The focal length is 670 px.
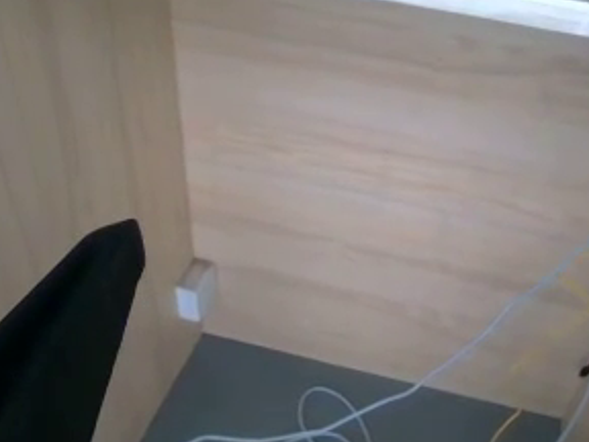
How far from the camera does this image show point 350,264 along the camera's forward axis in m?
1.147

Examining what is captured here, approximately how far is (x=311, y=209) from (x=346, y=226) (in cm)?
6.2

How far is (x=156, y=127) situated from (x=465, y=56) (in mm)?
434

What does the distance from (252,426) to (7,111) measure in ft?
2.555

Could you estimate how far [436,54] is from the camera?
0.873 m

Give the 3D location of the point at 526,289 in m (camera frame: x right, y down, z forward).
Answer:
(0.381, 0.113, 1.070)

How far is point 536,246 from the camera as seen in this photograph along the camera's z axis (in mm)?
1015

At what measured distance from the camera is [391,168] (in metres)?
1.003

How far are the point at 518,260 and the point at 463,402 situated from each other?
350 mm

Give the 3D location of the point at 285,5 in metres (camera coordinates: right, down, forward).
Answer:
(-0.010, -0.276, 0.891)

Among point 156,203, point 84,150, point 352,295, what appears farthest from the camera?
point 352,295

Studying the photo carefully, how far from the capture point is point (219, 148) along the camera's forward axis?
3.492ft

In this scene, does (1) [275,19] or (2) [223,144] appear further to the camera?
(2) [223,144]

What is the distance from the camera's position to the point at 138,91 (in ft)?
2.976

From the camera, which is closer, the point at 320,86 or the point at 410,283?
the point at 320,86

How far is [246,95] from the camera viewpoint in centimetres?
99.0

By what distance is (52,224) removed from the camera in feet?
2.588

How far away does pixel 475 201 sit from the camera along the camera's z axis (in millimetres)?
995

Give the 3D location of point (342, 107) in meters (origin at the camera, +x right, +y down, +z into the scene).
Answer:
(0.070, -0.158, 0.961)

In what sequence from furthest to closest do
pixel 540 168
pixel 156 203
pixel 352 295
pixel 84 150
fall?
pixel 352 295 > pixel 156 203 > pixel 540 168 > pixel 84 150

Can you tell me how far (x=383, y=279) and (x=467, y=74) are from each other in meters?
0.403

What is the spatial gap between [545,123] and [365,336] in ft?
1.788

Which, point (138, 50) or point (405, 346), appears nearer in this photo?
point (138, 50)
